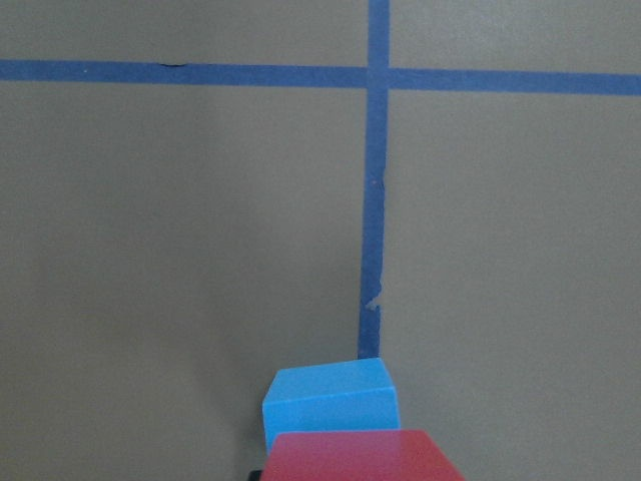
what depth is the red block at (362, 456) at Depth: 13.6 centimetres.
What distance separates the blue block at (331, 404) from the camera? It's 16.5 centimetres away.
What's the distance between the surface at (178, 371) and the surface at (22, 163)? Straight line: 12.3 centimetres.
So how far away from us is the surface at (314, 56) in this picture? About 21.8 centimetres.
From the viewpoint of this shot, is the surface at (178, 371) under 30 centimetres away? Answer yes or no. yes
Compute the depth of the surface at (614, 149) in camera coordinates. Approximately 21.6 centimetres.
